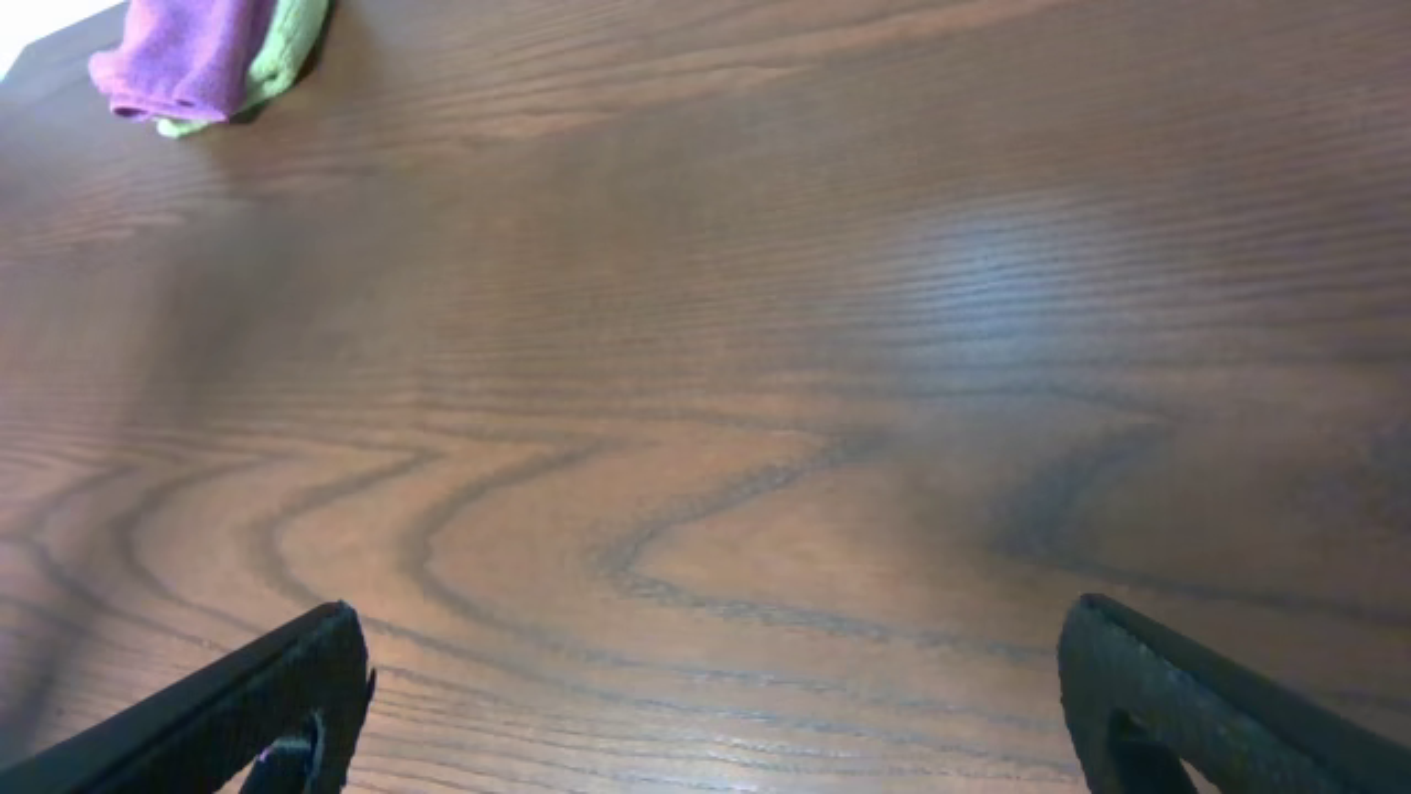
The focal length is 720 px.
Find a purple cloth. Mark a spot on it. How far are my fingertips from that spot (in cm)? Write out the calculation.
Where the fingertips would meet: at (697, 656), depth ≈ 9.5 cm
Purple cloth: at (173, 69), depth ≈ 49.5 cm
Ahead = object depth − fingertip depth = 49.5 − 9.5 = 40.0 cm
Right of the fingertips ≈ -36.7 cm
Down from the fingertips ≈ -26.2 cm
Straight-line distance = √(ahead² + right² + down²) = √(40.0² + (-36.7)² + (-26.2)²) = 60.3 cm
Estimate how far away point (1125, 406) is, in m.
0.214
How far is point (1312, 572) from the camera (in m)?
0.182
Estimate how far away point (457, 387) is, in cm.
32.4
